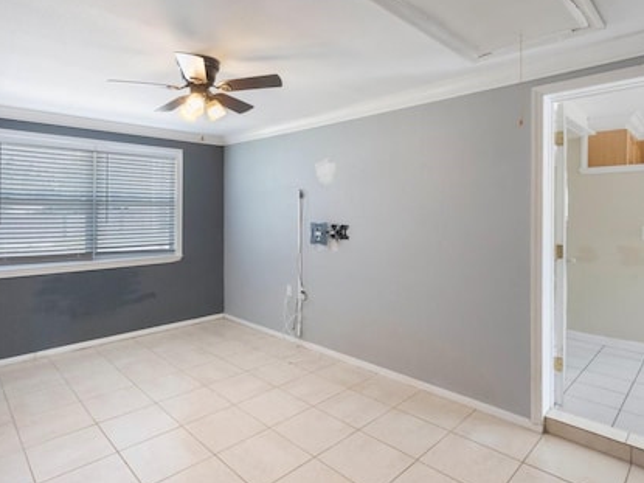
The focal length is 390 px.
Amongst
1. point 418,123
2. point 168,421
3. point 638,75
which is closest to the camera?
point 638,75

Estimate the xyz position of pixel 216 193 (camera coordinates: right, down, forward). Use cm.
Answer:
(-141, -65, 496)

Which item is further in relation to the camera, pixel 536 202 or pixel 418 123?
pixel 418 123

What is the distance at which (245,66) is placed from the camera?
7.88 feet

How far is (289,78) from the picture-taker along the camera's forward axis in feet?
8.79

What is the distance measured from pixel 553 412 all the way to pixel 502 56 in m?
2.28

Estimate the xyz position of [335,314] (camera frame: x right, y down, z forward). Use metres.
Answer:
(0.11, 0.69, 3.85)

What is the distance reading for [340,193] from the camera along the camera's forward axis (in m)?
3.71

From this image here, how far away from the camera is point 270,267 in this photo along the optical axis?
4473 millimetres

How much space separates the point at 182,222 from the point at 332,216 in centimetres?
200

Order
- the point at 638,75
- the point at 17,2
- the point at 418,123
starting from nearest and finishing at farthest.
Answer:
the point at 17,2, the point at 638,75, the point at 418,123

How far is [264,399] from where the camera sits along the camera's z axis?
9.83ft

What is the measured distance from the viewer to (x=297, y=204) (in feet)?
13.5

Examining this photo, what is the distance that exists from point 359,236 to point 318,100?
1.27 m

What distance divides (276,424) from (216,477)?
60cm

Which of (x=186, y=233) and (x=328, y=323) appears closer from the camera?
(x=328, y=323)

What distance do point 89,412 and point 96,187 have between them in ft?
7.45

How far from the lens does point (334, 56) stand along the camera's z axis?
7.62ft

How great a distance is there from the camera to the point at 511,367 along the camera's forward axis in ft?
9.15

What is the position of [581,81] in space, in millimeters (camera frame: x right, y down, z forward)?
(1535, -969, 2393)

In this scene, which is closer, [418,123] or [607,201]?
[418,123]

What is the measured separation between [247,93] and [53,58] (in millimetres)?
1380

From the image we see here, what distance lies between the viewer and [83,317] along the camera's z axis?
3.85 metres
